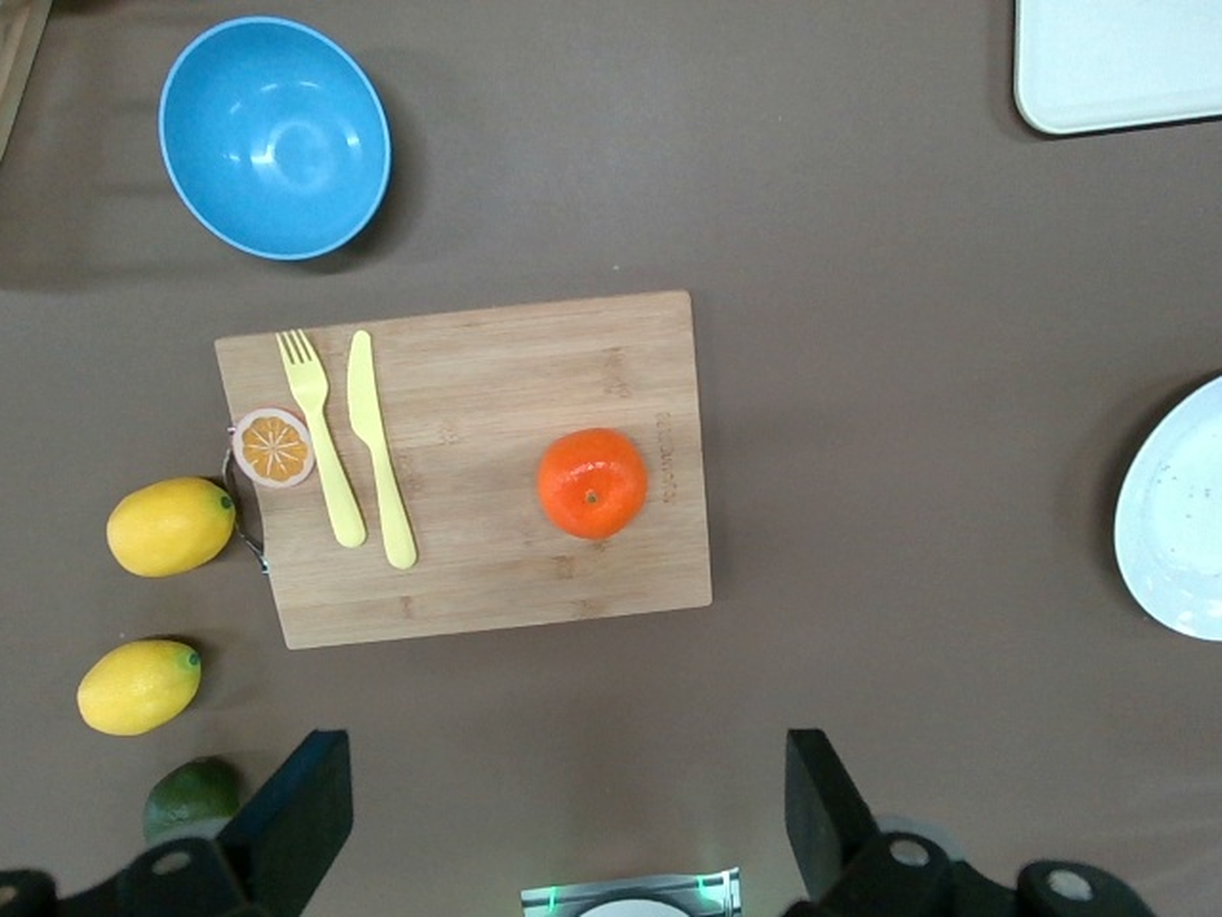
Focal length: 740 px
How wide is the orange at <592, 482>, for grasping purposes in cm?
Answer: To grasp the orange at <592, 482>, the gripper must open about 7.3 centimeters.
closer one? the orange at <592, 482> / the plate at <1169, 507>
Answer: Of the orange at <592, 482> and the plate at <1169, 507>, the one in front from the camera's view is the orange.
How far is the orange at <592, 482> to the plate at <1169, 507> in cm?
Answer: The vector from the orange at <592, 482> to the plate at <1169, 507> has a length of 46.1 centimeters.
